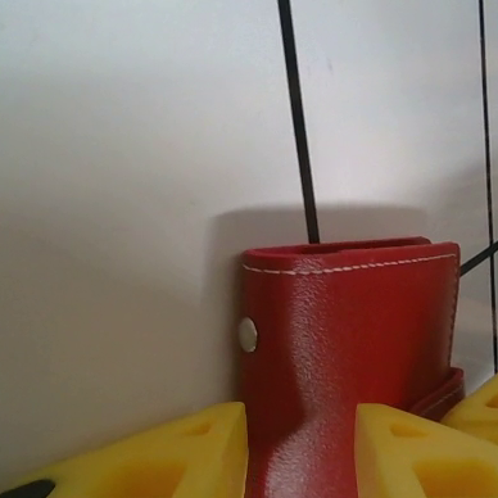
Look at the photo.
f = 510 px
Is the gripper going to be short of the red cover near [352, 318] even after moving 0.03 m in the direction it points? No
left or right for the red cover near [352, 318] It's right for the red cover near [352, 318].
